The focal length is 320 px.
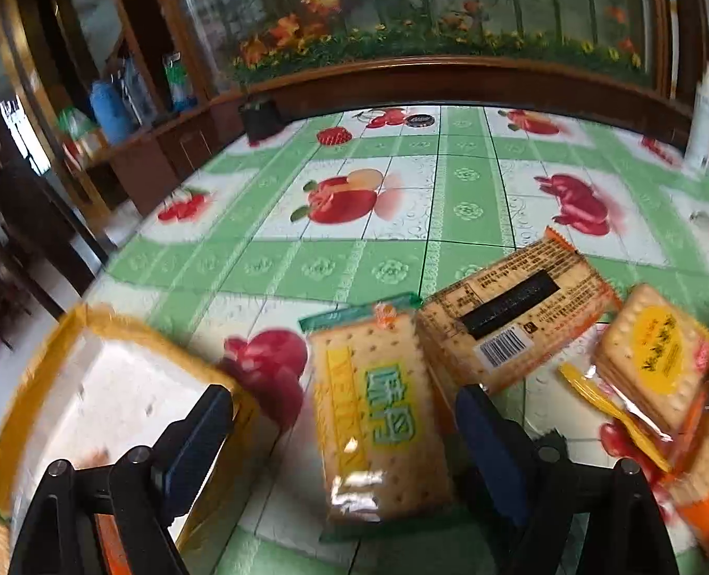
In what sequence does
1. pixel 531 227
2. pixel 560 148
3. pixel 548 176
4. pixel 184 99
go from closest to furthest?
pixel 531 227, pixel 548 176, pixel 560 148, pixel 184 99

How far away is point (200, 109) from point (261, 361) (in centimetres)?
128.1

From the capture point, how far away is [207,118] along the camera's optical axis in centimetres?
107.8

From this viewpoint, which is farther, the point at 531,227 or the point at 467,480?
the point at 531,227

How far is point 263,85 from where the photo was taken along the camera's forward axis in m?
0.964

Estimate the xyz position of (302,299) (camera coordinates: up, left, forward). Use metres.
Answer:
(-0.007, 0.032, 0.195)

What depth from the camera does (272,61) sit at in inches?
36.35

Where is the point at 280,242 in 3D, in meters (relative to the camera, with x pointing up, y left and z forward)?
(0.035, 0.056, 0.239)

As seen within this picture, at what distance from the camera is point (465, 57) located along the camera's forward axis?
0.783 metres

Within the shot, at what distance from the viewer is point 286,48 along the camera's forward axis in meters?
0.883

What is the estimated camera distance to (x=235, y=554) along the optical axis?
3.86 inches

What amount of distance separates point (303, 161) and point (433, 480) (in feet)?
1.075

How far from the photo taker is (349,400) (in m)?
0.119

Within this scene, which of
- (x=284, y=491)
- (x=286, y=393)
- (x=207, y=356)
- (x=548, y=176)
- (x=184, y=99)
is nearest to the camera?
(x=284, y=491)

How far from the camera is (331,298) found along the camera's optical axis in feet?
0.627

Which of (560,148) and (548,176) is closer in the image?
(548,176)

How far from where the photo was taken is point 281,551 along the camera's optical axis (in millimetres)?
99

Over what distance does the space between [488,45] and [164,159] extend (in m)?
1.285

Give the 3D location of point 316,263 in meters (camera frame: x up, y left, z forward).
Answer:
(0.016, 0.025, 0.214)

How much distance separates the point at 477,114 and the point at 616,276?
0.956ft

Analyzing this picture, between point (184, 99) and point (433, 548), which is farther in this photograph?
point (184, 99)

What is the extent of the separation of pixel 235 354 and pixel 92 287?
0.672 feet

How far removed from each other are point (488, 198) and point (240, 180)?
0.263 meters
